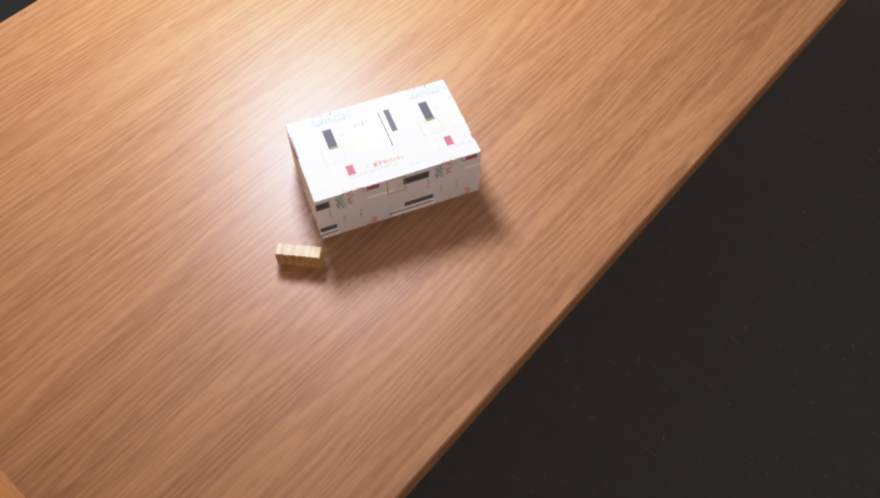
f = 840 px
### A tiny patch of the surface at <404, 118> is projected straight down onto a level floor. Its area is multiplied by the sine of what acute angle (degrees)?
90

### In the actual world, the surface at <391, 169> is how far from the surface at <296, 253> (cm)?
14.8

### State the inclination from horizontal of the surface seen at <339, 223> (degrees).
90

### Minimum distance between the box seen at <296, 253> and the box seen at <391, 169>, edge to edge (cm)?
2.5

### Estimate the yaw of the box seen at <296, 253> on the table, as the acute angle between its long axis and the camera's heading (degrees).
84

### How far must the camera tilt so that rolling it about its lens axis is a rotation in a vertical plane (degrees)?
57

